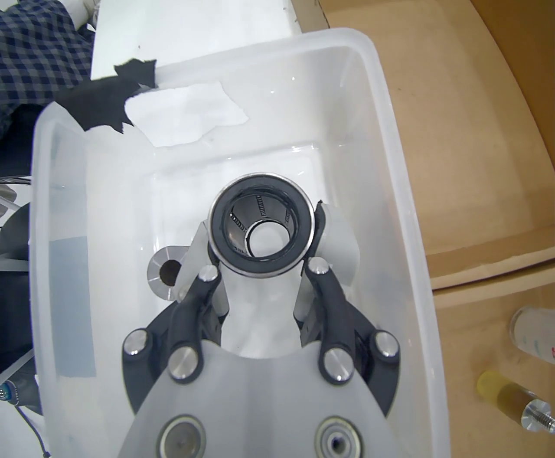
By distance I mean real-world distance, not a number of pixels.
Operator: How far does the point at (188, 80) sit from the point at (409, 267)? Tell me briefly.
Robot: It comes to 14.1 cm.
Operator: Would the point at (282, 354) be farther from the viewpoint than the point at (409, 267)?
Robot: Yes
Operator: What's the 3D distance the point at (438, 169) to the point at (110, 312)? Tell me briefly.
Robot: Somewhere around 32.7 cm.
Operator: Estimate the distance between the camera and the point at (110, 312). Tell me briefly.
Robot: 18.8 cm from the camera.
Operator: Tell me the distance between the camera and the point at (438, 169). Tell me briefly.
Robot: About 17.7 cm from the camera.
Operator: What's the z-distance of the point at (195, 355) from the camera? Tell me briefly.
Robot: It's roughly 5.7 cm from the lens.
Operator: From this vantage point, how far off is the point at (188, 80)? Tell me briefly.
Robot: That's 11.0 cm.
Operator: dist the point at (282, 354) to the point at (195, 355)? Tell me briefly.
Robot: About 14.4 cm apart.
